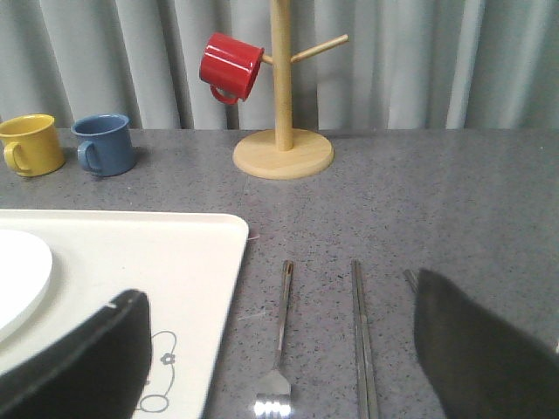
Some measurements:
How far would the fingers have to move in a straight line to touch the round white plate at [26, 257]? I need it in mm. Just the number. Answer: 416
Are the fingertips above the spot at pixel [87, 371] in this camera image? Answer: yes
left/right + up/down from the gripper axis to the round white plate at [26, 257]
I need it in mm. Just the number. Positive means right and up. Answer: (-260, -140)
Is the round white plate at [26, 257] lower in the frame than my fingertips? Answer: no
